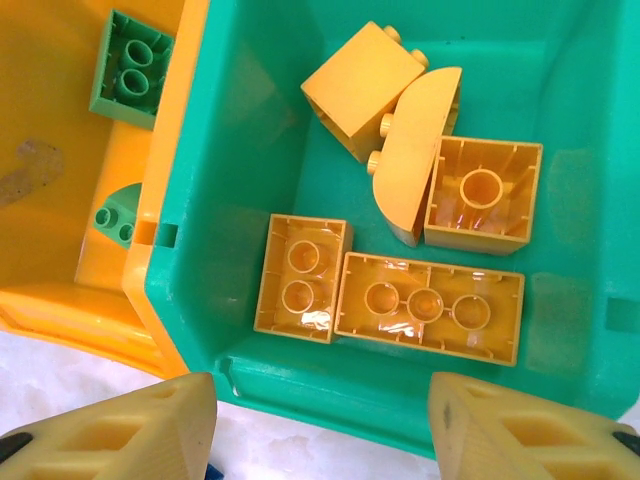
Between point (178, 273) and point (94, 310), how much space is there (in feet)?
0.263

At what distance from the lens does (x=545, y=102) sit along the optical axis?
149 mm

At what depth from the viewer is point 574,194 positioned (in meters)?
0.102

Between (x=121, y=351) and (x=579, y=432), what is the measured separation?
6.42 inches

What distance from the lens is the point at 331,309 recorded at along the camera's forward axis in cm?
14.9

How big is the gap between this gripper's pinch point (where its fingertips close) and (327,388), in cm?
3.7

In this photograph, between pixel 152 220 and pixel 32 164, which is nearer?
pixel 152 220

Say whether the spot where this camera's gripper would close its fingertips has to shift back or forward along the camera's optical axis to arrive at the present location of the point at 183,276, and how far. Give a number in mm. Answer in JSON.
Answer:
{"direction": "forward", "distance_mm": 19}

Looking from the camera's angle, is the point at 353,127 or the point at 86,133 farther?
the point at 86,133

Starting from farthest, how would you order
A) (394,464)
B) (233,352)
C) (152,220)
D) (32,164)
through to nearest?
1. (32,164)
2. (394,464)
3. (233,352)
4. (152,220)

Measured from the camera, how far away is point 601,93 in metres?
0.093

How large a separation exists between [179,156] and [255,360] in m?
0.072

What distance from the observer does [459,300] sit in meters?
0.139

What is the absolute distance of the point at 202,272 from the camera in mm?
122

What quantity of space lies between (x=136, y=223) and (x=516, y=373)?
131mm

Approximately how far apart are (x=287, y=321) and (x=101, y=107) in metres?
0.141

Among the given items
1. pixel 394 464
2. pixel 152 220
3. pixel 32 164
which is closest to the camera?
pixel 152 220

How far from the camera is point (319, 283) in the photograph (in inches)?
6.14

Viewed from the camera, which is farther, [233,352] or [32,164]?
[32,164]

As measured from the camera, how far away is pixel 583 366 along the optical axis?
0.274ft

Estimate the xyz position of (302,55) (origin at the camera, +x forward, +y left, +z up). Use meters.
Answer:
(0.169, 0.008, 0.081)

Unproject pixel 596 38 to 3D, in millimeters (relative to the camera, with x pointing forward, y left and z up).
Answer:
(103, -73, 54)

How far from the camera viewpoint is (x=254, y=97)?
0.445 ft

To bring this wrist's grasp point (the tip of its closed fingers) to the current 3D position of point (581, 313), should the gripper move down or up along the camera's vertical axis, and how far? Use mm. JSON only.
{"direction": "up", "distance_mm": 20}

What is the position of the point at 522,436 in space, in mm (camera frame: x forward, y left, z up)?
(72, -37, -36)

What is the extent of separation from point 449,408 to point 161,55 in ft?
0.723

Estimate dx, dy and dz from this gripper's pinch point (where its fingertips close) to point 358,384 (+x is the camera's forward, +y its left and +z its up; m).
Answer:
(0.034, -0.012, -0.010)
